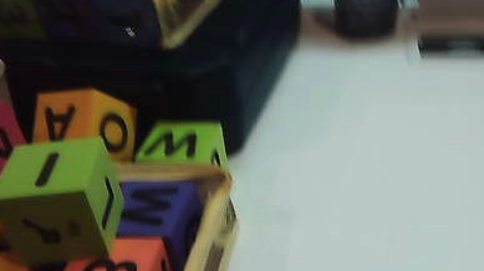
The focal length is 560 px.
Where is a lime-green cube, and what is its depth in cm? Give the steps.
Pixel: (54, 199)
Opposite edges: (48, 143), (62, 260)
Size in pixels = √((62 − 48)² + (260 − 143)²) = 118 px
True size ≈ 6.9 cm
Distance from the camera = focal length × true size ÷ size in pixels = 560 × 6.9 ÷ 118 = 32.7 cm
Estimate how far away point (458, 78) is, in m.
0.599
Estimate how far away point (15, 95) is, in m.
0.474
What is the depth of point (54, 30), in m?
0.474
